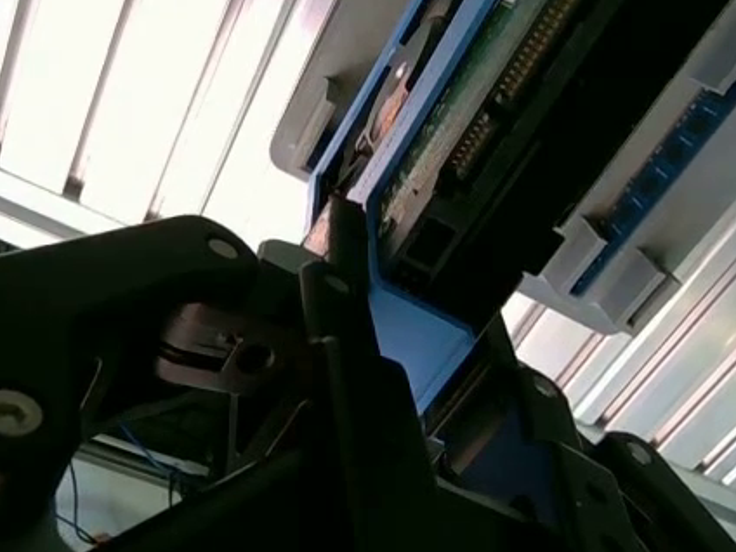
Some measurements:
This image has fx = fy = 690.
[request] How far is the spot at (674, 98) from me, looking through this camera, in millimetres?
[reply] 311 millimetres
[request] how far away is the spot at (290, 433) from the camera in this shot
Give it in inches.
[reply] 3.7 inches
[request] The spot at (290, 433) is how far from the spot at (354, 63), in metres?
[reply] 0.236 metres
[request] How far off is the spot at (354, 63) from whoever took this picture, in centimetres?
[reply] 30.2 centimetres
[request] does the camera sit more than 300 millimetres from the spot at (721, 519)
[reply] yes
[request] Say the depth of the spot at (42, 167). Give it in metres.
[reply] 0.325 metres
